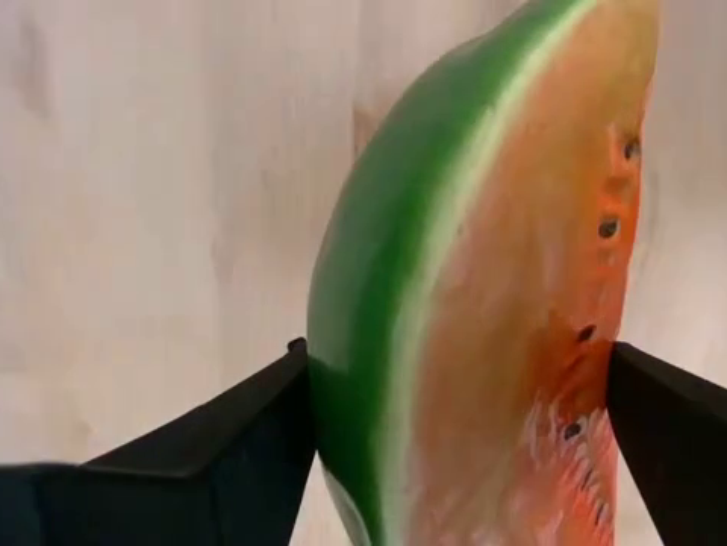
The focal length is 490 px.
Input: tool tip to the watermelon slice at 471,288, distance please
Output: Around 4.1 centimetres.
